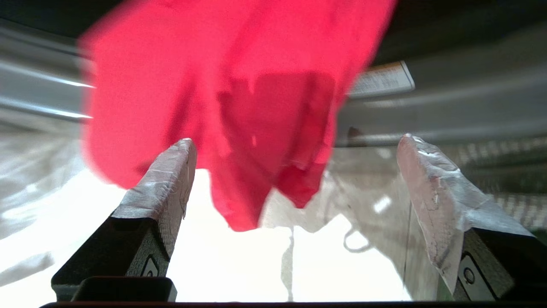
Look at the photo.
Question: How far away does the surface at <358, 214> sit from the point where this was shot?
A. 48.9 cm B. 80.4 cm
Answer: A.

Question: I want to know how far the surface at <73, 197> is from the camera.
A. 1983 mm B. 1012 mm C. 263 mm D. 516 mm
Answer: D.

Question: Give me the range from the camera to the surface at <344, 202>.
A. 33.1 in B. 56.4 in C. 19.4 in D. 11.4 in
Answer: C.

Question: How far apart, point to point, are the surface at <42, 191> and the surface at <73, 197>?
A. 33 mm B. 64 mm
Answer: B.

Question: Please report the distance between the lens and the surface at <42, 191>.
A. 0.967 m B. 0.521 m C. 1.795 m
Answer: B.

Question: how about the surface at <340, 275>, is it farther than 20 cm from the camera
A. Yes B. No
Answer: A.

